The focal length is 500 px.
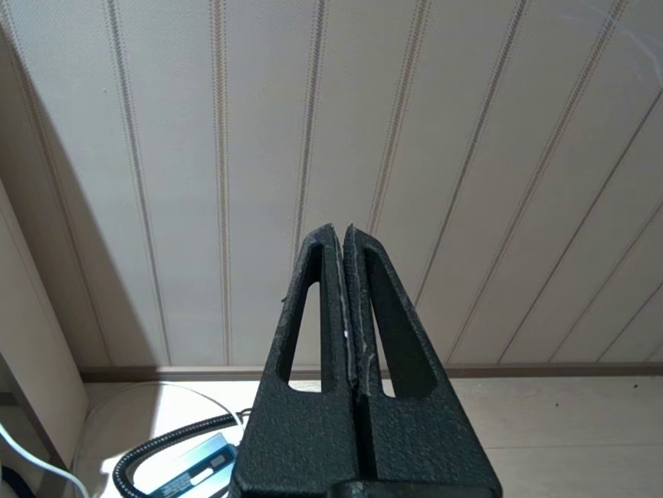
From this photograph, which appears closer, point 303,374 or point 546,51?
point 546,51

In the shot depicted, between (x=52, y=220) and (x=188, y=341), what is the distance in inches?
16.50

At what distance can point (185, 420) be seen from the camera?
1.115 m

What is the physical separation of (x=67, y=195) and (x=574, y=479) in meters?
1.215

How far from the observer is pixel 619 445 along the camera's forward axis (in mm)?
1210

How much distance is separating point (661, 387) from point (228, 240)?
3.896 ft

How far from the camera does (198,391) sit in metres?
1.165

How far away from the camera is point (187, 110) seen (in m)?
0.727

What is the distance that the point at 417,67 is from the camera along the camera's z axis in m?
0.711

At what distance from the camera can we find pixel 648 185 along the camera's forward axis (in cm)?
88.7

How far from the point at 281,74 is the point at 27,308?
58.0 cm

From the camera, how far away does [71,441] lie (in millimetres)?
1002

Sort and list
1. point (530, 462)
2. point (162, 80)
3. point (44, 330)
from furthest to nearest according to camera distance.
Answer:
1. point (530, 462)
2. point (44, 330)
3. point (162, 80)

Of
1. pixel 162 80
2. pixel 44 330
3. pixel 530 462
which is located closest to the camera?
pixel 162 80

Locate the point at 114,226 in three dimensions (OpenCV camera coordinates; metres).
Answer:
(-0.391, -0.040, 0.865)

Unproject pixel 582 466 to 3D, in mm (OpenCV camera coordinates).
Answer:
(576, 500, 1162)

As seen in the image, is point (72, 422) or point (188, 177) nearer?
point (188, 177)

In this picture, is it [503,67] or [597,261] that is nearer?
[503,67]

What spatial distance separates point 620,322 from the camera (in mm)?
1180

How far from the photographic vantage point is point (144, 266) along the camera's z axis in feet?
3.094

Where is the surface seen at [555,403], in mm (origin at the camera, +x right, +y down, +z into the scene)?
(555, 385, 1262)

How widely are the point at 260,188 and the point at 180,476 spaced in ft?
1.994

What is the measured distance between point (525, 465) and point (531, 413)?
138 mm
